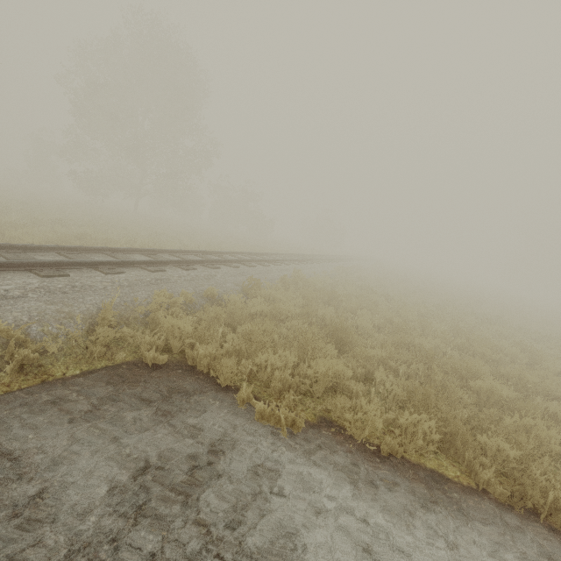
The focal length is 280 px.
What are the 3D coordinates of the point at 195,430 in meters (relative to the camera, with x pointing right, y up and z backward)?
(-1.08, -1.91, -3.56)

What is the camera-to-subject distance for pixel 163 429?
3.46m

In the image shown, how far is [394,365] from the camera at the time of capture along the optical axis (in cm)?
623

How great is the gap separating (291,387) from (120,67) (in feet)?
109

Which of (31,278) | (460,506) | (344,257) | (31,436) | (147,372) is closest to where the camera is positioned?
(31,436)

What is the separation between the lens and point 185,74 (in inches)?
973

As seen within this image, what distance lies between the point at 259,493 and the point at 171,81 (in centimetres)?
3149

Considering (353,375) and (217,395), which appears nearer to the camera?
(217,395)

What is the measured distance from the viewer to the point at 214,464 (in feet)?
10.4

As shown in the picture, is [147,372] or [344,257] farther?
[344,257]

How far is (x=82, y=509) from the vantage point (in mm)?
2461

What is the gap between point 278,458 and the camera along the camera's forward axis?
3441mm

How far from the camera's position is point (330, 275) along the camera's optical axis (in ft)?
57.1

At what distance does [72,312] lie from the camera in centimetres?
474

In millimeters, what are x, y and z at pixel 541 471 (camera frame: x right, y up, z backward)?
(3370, -2464, -3625)

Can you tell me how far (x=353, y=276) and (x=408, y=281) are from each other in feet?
17.1

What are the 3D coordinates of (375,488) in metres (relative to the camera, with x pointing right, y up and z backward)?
(1.13, -2.47, -3.32)

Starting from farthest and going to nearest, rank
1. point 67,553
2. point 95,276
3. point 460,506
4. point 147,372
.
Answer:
point 95,276 > point 147,372 > point 460,506 > point 67,553

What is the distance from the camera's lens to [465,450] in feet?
12.8
